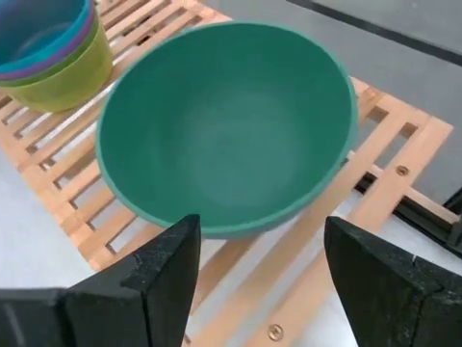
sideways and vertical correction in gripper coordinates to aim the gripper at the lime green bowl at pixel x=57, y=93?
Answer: Move the gripper 6.6 in left and 1.1 in up.
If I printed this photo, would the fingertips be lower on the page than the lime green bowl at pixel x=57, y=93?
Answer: Yes.
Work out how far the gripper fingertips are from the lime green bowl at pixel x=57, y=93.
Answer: Close to 9.8 in.
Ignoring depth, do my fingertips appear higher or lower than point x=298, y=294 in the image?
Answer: In the image, the fingertips appear higher than point x=298, y=294.
